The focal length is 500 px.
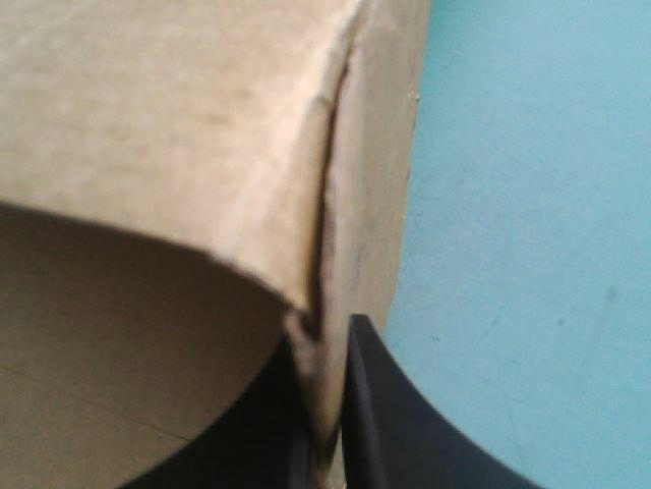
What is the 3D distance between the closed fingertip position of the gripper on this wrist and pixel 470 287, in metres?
0.209

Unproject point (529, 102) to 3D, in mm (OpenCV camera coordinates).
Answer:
(149, -86, 367)

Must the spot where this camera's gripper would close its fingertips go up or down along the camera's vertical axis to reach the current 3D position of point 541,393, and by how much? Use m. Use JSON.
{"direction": "down", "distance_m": 0.065}

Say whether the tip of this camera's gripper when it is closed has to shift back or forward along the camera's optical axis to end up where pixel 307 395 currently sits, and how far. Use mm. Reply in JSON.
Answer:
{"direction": "back", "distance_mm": 37}

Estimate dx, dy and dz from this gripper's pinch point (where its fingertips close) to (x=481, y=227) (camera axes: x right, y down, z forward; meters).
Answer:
(0.101, -0.028, 0.205)

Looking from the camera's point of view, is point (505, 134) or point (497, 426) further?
point (505, 134)

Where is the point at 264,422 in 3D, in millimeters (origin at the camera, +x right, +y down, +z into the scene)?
(-9, 30, 76)

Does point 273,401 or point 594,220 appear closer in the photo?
point 273,401

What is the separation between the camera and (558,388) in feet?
0.938

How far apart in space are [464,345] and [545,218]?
0.102 m

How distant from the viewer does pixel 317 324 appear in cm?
8.9

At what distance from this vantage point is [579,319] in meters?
0.301

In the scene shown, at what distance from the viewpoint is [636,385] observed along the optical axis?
11.22 inches

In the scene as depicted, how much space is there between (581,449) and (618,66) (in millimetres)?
272

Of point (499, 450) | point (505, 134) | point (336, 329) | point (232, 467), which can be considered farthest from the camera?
point (505, 134)

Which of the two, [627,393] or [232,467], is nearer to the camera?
[232,467]

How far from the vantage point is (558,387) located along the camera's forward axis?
286 mm

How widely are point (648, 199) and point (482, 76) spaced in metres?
0.140

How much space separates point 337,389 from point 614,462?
9.81 inches

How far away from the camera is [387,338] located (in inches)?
11.82

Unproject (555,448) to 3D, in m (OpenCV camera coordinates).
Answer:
(0.125, 0.123, 0.273)

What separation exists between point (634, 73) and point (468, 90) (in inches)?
4.85

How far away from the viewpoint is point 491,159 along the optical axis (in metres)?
0.348

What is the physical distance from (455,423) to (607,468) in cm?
8.1

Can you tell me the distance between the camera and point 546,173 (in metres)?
0.342

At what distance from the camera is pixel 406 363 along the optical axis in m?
0.294

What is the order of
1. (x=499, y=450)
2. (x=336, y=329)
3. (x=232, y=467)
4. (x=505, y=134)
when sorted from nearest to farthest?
1. (x=232, y=467)
2. (x=336, y=329)
3. (x=499, y=450)
4. (x=505, y=134)
